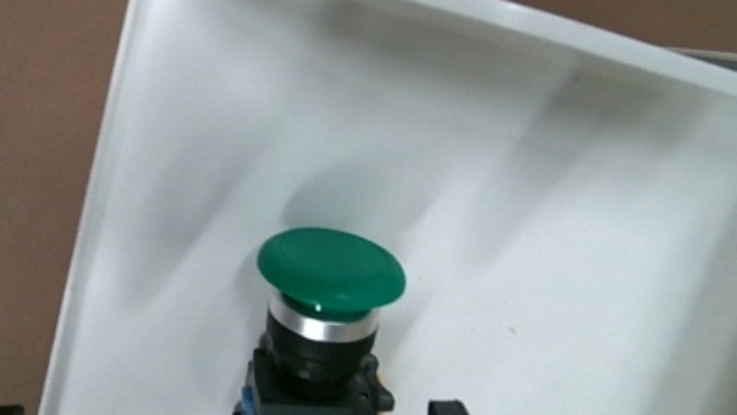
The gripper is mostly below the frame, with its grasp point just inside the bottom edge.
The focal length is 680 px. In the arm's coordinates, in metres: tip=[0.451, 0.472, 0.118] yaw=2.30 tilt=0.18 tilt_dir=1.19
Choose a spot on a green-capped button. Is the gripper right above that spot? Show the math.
Green-capped button: pixel (321, 375)
Going straight down, the gripper lands at: (222, 331)
Gap right in the picture ≈ 0.024 m
Gap up in the picture ≈ 0.003 m
Picture right, in the arm's axes = (cos(yaw), sin(yaw)) = (cos(2.30), sin(2.30)) = (-0.666, 0.746)
Picture up, in the arm's axes = (-sin(yaw), cos(yaw)) = (-0.746, -0.666)
Move = gap right · picture right + gap up · picture up = 0.024 · (-0.666, 0.746) + 0.003 · (-0.746, -0.666) = (-0.018, 0.016) m
Target = tip + move = (0.451, 0.472) + (-0.018, 0.016) = (0.433, 0.488) m
Distance to move = √((-0.018)² + 0.016²) = 0.024 m
Lined up (within 0.02 m)? 0.024 ≥ 0.02, so no
